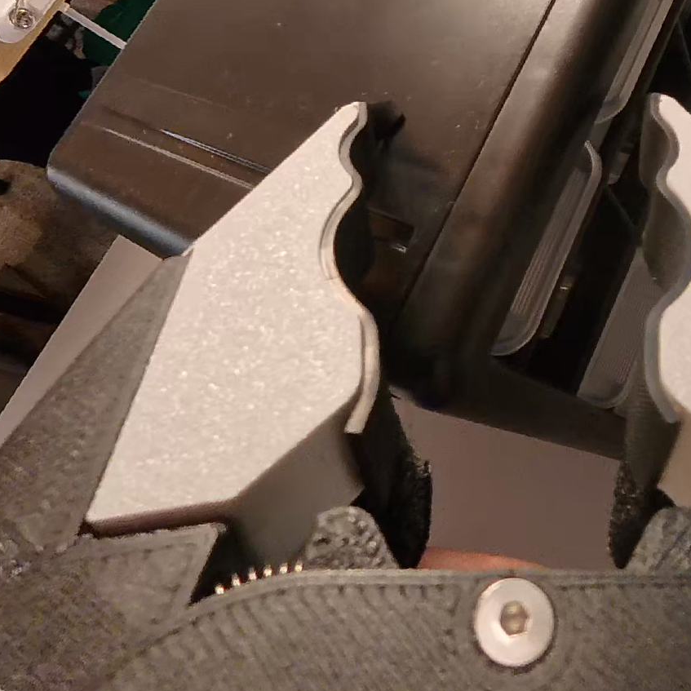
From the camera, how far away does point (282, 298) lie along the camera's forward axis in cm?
9.1

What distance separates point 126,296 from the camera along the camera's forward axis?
54.1 cm

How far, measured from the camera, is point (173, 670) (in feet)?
0.197

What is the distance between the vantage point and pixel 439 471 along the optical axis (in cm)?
36.0

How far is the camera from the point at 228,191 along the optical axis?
6.73 inches

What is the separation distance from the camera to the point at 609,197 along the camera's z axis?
0.621 feet
